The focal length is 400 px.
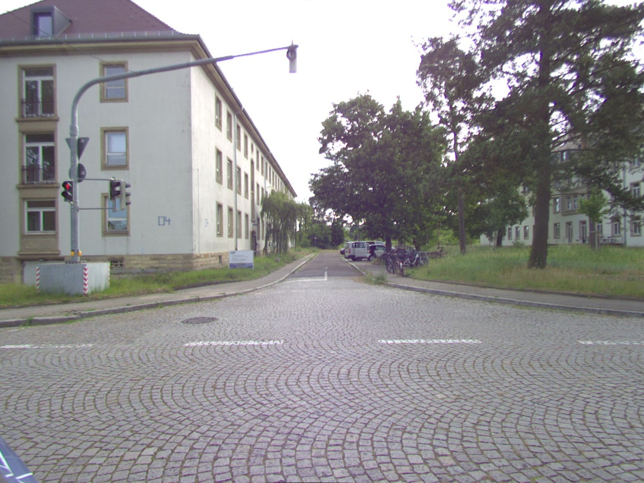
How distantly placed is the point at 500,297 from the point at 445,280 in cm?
390

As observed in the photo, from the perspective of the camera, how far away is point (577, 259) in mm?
20066

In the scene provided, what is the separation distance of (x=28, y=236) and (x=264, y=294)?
1623cm

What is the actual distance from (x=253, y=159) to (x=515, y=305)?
32618 mm

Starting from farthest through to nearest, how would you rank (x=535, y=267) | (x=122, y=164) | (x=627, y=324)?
(x=122, y=164), (x=535, y=267), (x=627, y=324)

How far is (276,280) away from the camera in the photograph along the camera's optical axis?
17925mm

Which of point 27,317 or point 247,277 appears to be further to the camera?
point 247,277

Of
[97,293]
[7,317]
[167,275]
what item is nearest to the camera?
[7,317]

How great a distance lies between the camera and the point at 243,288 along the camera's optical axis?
48.9ft

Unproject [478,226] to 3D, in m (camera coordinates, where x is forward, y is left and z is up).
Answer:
(61.41, -23.63, 2.31)

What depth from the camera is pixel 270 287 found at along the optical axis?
15.4m

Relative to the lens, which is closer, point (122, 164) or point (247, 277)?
point (247, 277)

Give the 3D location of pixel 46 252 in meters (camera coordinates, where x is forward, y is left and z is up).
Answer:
(21.04, 14.74, -0.58)

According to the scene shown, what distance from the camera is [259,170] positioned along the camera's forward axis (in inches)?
1657

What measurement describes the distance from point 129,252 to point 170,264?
235 centimetres

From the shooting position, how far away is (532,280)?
12.7m

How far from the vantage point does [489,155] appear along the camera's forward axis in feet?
45.4

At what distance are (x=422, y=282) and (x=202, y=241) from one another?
13.1m

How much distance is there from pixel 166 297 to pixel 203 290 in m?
2.34

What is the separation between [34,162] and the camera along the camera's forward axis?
23.0 metres

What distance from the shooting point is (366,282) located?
1630 cm

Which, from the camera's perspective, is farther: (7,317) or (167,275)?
(167,275)

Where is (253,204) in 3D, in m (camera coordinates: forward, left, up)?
(38.86, 6.66, 3.48)
